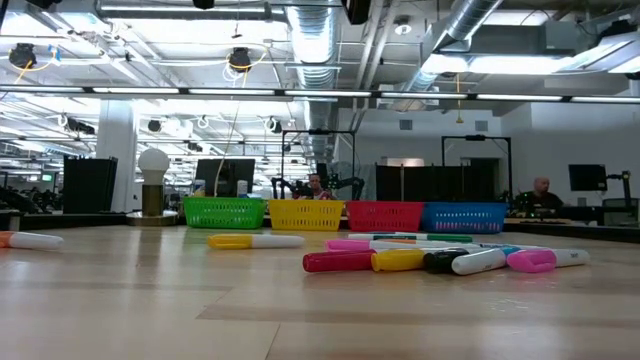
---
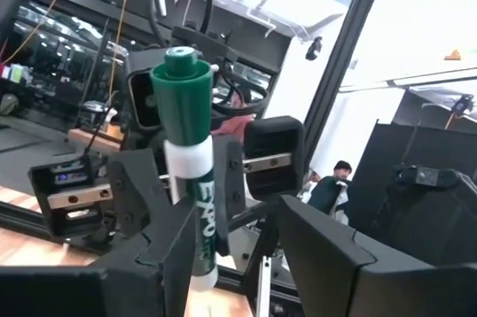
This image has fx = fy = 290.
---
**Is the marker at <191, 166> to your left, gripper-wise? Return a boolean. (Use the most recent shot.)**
True

